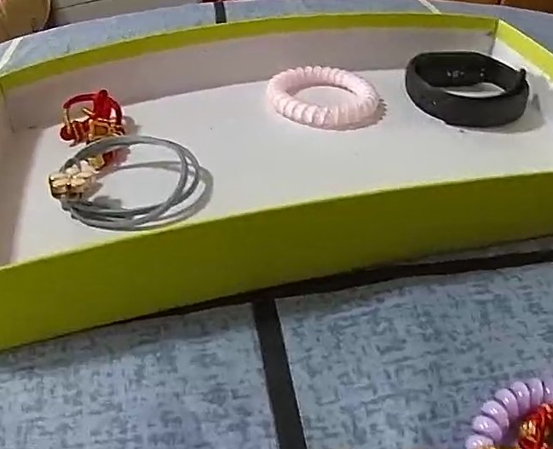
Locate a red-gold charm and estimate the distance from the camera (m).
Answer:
(91, 118), 0.232 m

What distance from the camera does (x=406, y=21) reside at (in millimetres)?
271

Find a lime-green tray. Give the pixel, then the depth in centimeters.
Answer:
(257,267), 15.0 centimeters

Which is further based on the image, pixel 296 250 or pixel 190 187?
pixel 190 187

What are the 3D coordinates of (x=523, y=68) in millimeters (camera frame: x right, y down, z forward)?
(134, -94, 263)

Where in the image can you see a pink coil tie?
(322,97)

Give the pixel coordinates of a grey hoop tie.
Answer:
(140,192)

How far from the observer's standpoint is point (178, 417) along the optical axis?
129mm

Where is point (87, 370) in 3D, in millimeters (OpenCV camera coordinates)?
(-55, 39, 140)

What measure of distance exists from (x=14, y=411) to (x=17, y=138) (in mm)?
158

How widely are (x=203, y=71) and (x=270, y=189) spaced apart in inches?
3.86

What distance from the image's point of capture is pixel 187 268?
14.4cm

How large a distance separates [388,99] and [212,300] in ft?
0.481

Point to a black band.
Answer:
(465,90)

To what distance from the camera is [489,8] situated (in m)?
0.387

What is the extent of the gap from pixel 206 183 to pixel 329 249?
0.222ft

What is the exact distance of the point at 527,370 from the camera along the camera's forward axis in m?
0.136

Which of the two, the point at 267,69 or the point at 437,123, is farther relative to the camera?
the point at 267,69

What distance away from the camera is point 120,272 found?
0.452 ft

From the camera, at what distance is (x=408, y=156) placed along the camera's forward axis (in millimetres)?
212

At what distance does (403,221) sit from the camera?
6.02 inches

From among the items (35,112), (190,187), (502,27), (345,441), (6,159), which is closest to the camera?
(345,441)
